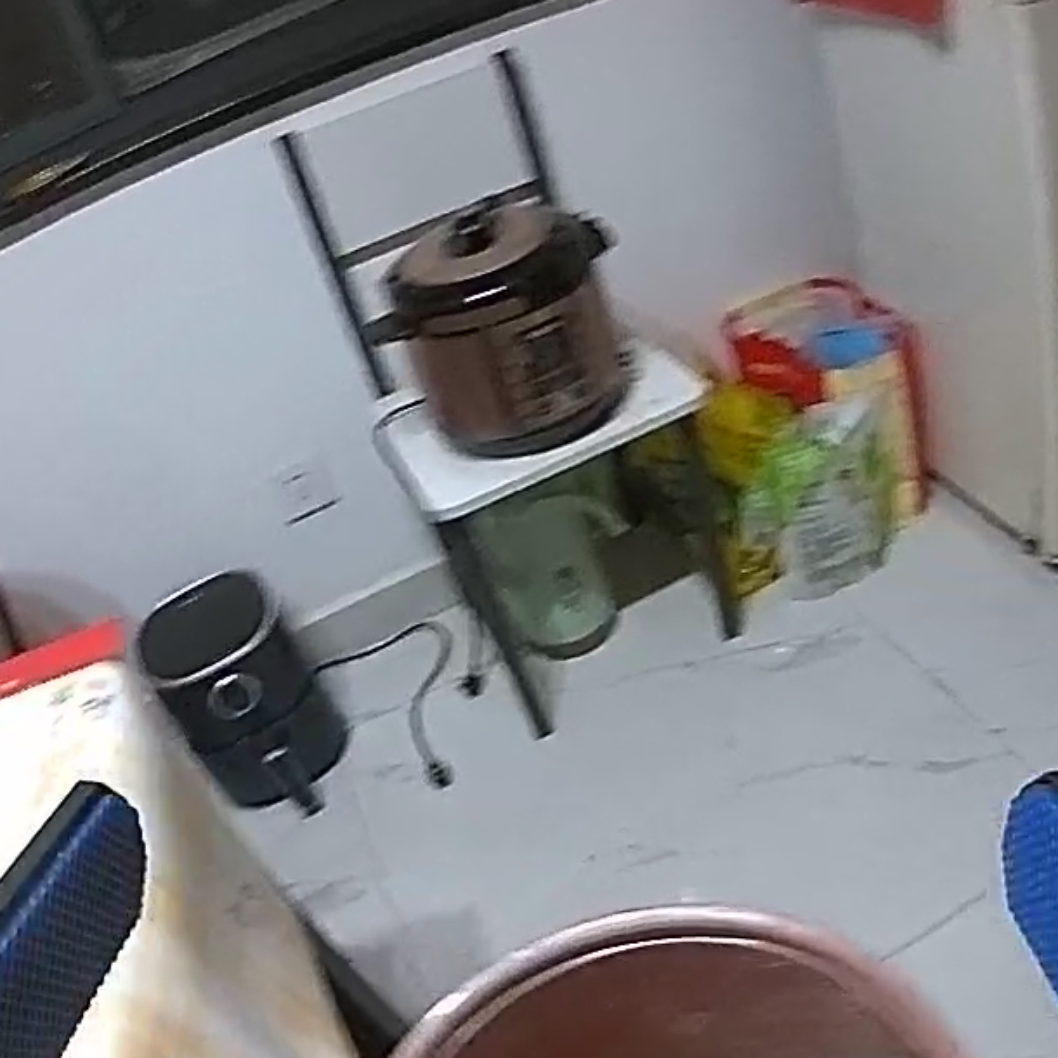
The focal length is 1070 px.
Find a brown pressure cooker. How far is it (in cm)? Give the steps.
Location: (507, 332)
Endpoints: (483, 202), (512, 454)
Apparent size = √((512 − 483)² + (454 − 202)²) = 254 px
Actual size ≈ 31.7 cm
Depth = focal length × actual size / apparent size = 1070 × 31.7 / 254 = 133.5 cm
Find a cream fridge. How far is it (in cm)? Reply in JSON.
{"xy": [1048, 158], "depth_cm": 112.6}
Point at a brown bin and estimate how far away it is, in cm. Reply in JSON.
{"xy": [614, 1005], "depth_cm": 45.6}
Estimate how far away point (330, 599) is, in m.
1.765
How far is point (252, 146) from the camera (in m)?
1.398
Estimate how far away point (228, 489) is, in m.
1.610
